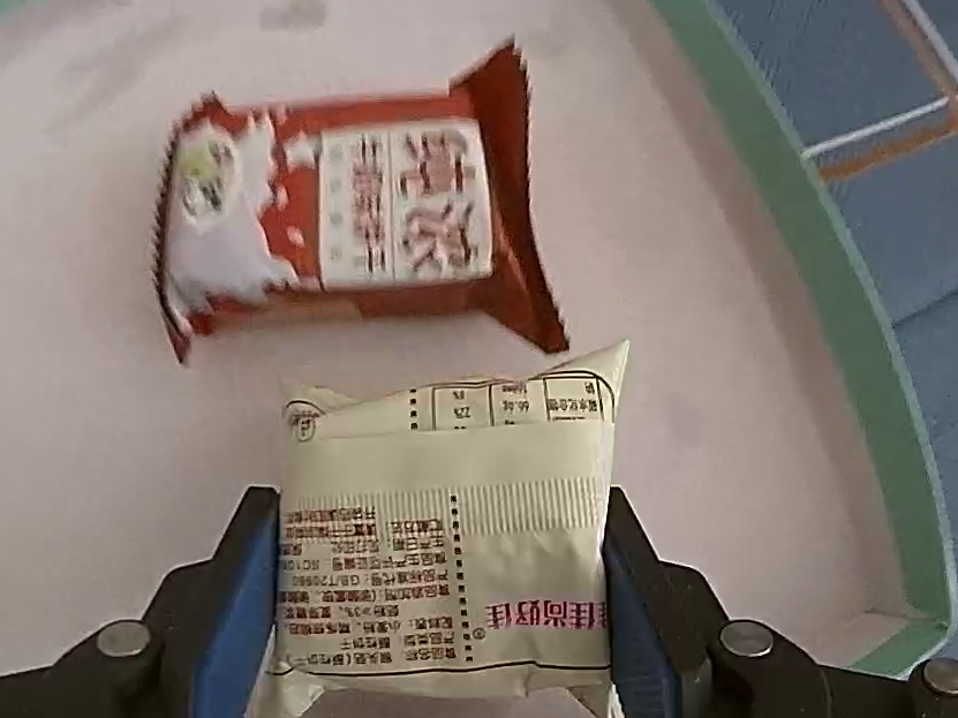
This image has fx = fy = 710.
1. Which of the two, the red-brown packet at 355,220 or the cream snack packet at 446,531, is further from the camera? Tell me briefly.
I'd go with the red-brown packet.
2. How wide is the cream snack packet at 446,531, for grasping purposes? Tell me briefly.
I'd say 2.0 inches.
3. Distance of the cream snack packet at 446,531 relative to the red-brown packet at 355,220? Tell me briefly.
Somewhere around 2.3 inches.
